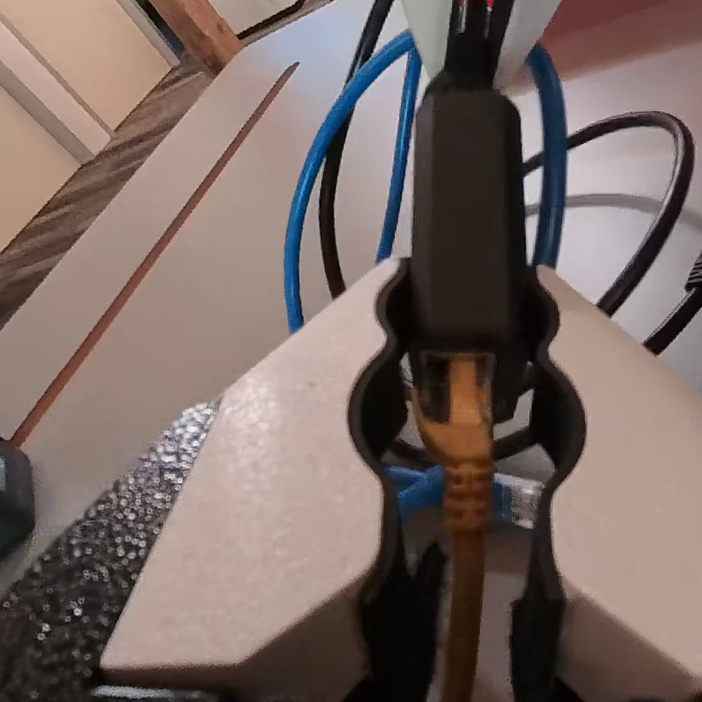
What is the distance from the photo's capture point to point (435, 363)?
11.9 centimetres

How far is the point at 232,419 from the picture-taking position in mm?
94

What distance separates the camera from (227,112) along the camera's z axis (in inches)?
28.25

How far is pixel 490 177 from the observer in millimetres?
122
